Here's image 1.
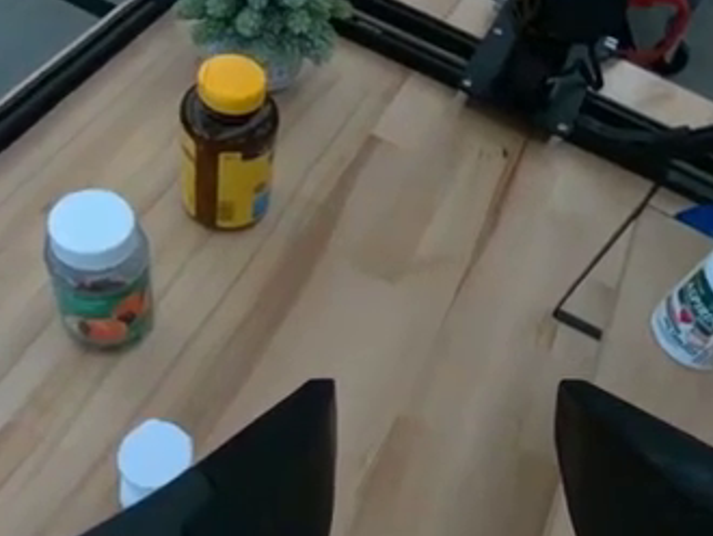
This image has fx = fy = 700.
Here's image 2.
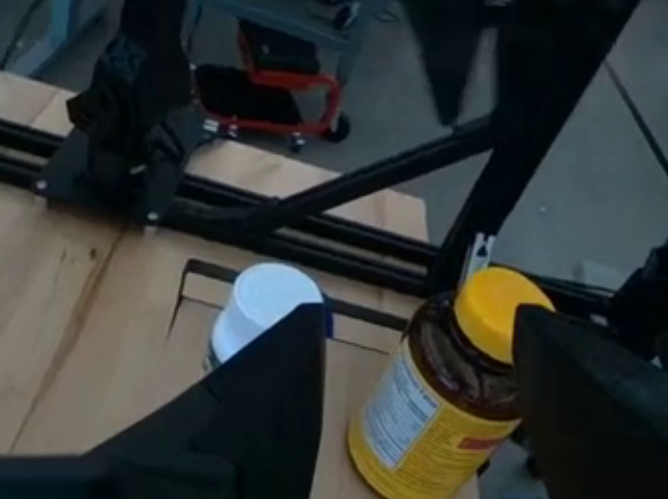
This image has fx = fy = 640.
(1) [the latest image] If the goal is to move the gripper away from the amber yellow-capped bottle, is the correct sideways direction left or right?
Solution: Left
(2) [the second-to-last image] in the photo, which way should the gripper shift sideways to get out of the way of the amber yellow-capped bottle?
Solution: Right
